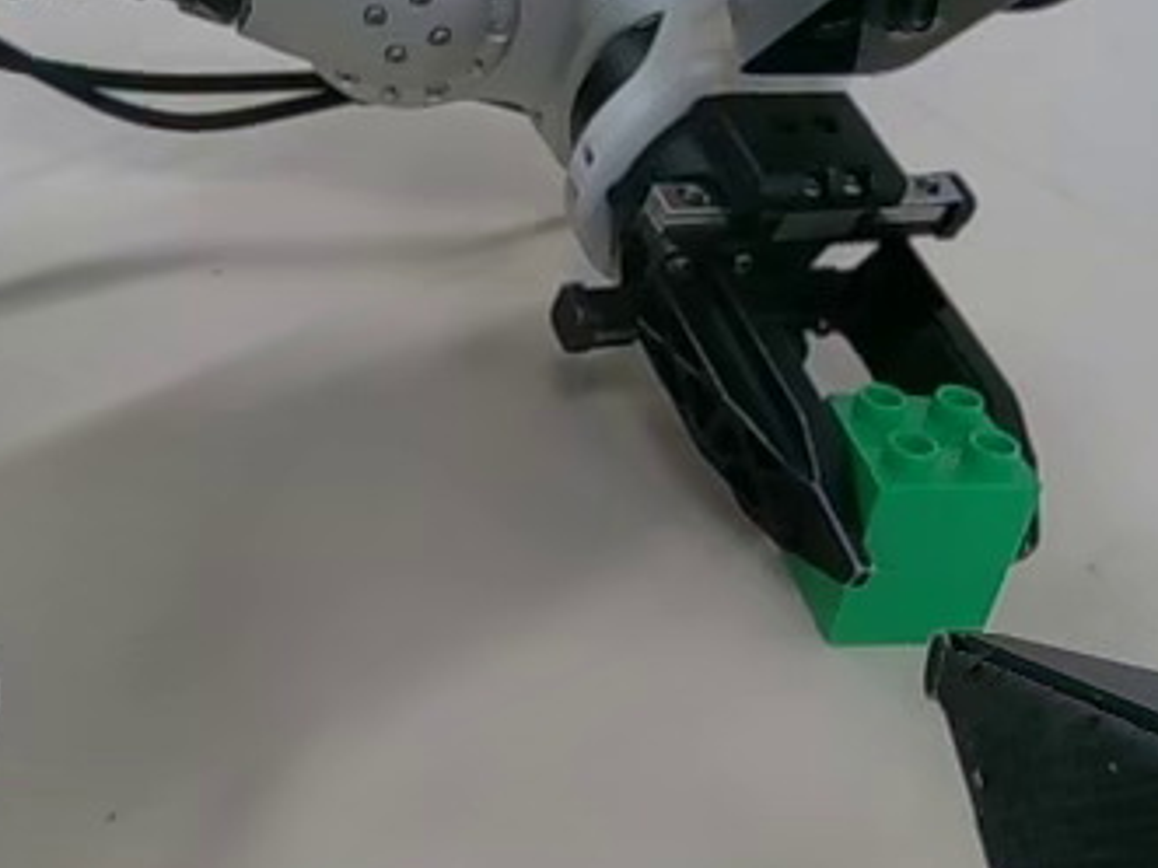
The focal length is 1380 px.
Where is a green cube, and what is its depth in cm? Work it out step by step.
Position in the image: (949, 481)
Endpoints: (889, 641), (950, 386)
Size in pixels = √((950 - 889)² + (641 - 386)²) = 262 px
Actual size ≈ 5.0 cm
Distance = focal length × actual size / size in pixels = 1380 × 5.0 / 262 = 26.3 cm
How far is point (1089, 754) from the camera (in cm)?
8.3
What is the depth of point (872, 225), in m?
0.285
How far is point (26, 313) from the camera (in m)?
0.352
